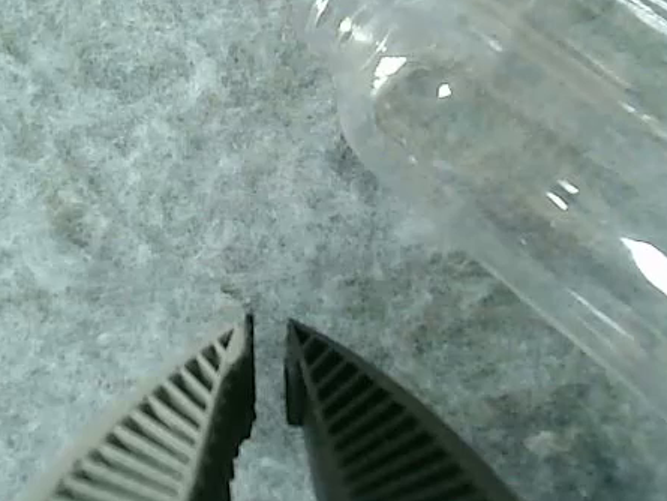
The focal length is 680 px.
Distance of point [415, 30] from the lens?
159mm
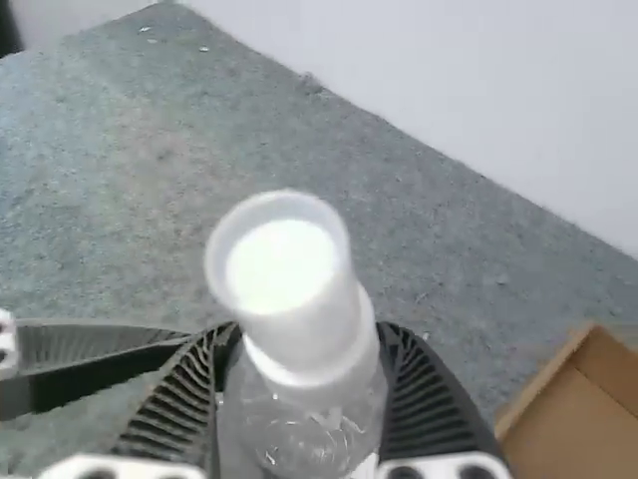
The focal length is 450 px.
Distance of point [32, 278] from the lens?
366mm
